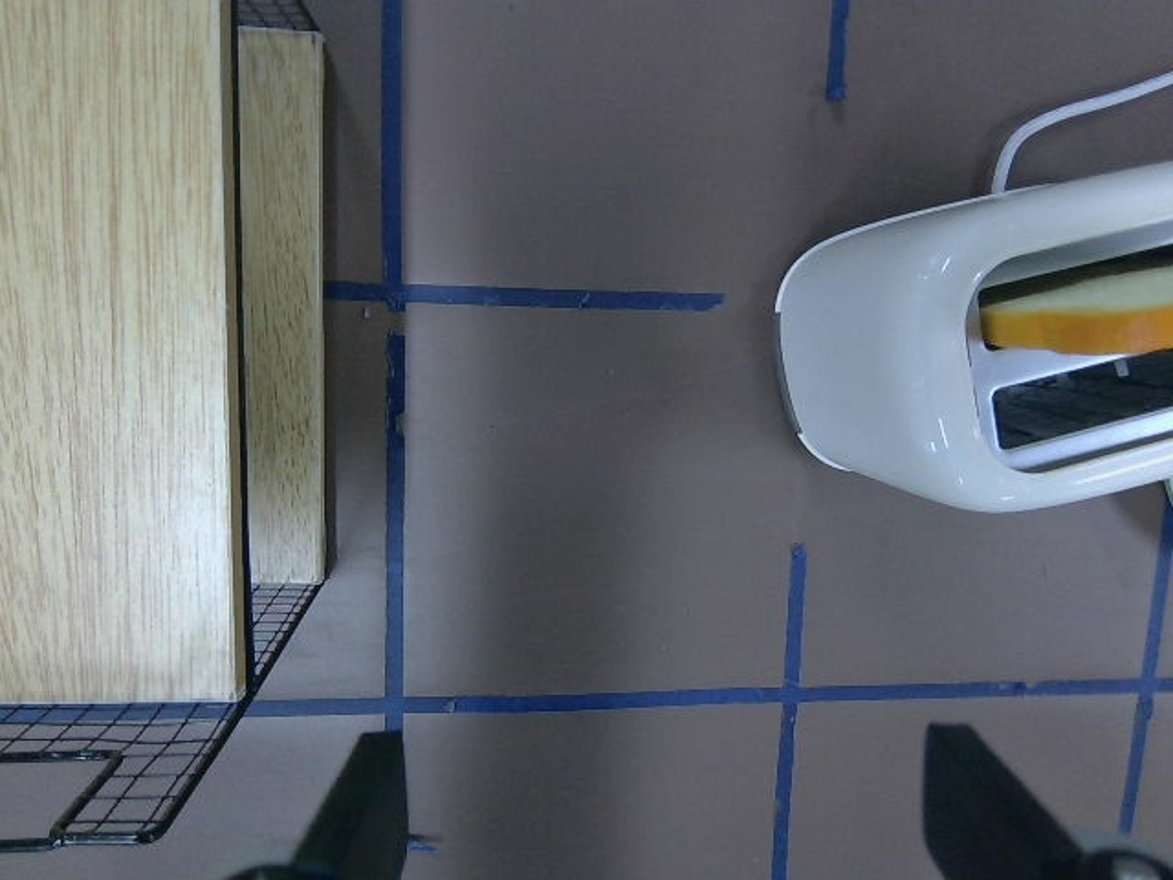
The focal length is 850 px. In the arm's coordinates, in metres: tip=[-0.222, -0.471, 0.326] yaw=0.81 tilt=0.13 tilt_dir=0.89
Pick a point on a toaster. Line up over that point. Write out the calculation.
Toaster: at (915, 393)
Going straight down, the gripper lands at: (543, 486)
Error right in the picture ≈ 0.141 m
Error up in the picture ≈ 0.057 m
Picture right, in the arm's axes = (cos(yaw), sin(yaw)) = (cos(0.81), sin(0.81)) = (0.689, 0.724)
Picture up, in the arm's axes = (-sin(yaw), cos(yaw)) = (-0.724, 0.689)
Move = error right · picture right + error up · picture up = 0.141 · (0.689, 0.724) + 0.057 · (-0.724, 0.689) = (0.056, 0.141) m
Goal = tip + move = (-0.222, -0.471) + (0.056, 0.141) = (-0.166, -0.330) m
Distance to move = √(0.056² + 0.141²) = 0.152 m
Lined up before the move (within 0.02 m)? 0.152 ≥ 0.02, so no
